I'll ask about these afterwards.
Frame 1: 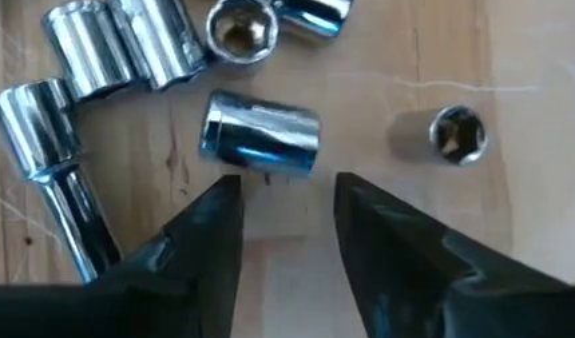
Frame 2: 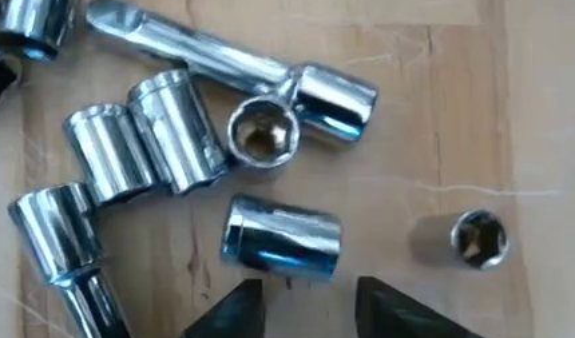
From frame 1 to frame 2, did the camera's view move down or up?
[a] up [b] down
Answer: a
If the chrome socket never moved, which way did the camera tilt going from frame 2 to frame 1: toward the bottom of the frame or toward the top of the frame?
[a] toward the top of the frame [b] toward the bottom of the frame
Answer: b
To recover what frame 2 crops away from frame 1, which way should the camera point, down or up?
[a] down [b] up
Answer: a
